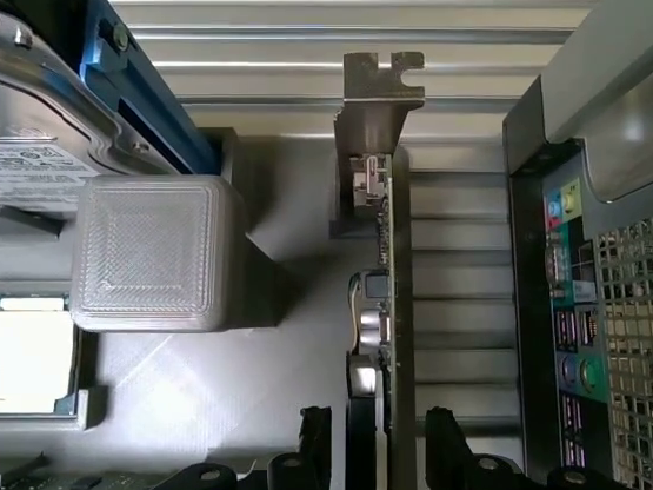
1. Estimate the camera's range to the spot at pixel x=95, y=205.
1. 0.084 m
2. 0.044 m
1
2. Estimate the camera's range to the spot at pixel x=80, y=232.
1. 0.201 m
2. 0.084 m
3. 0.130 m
2
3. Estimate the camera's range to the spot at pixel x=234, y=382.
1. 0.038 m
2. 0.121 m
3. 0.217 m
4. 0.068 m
3
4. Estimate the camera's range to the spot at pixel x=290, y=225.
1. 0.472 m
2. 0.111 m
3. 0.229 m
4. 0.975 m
3
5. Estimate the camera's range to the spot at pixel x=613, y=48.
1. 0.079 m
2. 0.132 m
2
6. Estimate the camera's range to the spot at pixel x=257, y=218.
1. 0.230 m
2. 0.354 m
1
